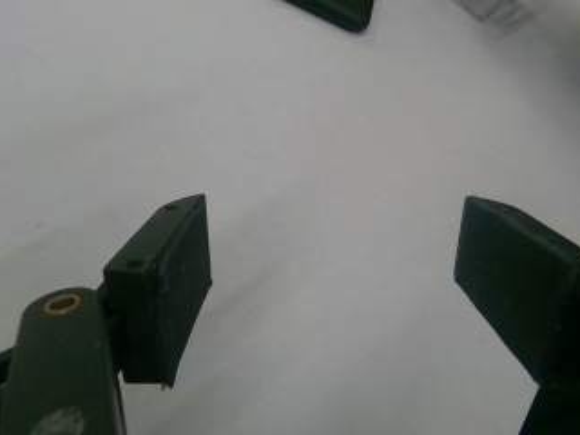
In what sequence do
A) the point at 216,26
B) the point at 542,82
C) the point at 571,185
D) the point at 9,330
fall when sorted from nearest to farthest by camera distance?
the point at 9,330 → the point at 216,26 → the point at 571,185 → the point at 542,82

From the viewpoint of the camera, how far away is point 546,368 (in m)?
0.074

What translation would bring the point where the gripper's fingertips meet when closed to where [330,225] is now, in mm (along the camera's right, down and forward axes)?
(8, 2, 72)

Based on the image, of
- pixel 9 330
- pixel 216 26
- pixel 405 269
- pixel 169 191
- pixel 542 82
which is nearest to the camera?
pixel 9 330

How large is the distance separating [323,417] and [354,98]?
0.169 meters

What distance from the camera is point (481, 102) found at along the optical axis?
0.273 m

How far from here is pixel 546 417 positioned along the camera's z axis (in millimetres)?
182

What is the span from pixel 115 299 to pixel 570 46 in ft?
1.476

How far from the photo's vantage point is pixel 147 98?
0.182 metres

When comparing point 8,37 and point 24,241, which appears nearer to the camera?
point 24,241

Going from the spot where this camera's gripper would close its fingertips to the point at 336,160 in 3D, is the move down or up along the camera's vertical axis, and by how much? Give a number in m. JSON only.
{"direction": "up", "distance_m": 0.031}

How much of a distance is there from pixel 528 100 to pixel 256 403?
29.3 centimetres

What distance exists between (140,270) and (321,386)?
105 millimetres

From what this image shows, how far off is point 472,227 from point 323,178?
10.3cm

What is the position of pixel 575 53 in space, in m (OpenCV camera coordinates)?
(0.265, -0.152, 0.360)

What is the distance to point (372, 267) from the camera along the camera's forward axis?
0.593 ft

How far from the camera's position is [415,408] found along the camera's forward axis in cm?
15.6

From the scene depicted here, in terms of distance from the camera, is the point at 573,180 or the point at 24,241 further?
the point at 573,180

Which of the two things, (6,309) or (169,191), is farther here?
(169,191)

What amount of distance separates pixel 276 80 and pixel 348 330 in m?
0.136

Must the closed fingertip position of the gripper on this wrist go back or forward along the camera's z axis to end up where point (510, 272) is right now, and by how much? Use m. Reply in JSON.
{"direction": "back", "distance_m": 0.027}

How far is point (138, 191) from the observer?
16.0 cm

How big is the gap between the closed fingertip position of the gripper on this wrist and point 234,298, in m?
0.060

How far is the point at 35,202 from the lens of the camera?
0.476 ft

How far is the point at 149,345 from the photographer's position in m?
0.071

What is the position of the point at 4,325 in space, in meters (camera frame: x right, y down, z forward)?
(-0.091, 0.034, 0.125)

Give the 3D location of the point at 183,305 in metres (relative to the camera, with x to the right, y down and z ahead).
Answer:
(-0.022, 0.019, 0.083)
